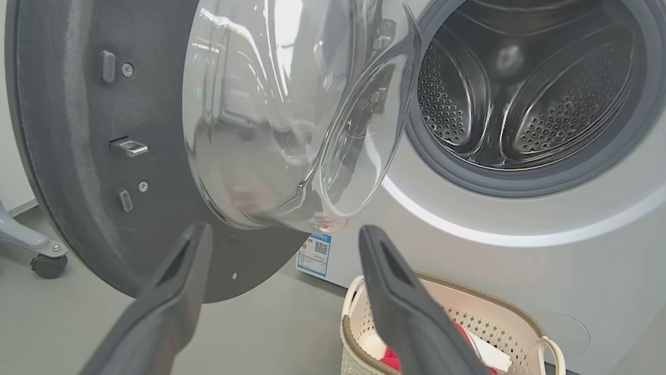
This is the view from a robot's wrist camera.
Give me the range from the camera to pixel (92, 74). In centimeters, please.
Around 18.1 cm.
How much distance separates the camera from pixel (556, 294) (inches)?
It's about 24.0 in away.
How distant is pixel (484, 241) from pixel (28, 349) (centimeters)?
The distance is about 69.7 cm.
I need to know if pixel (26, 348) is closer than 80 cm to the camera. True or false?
true
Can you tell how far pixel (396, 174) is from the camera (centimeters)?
Close to 64.0 cm.
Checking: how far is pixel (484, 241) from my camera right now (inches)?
Close to 24.2 in.
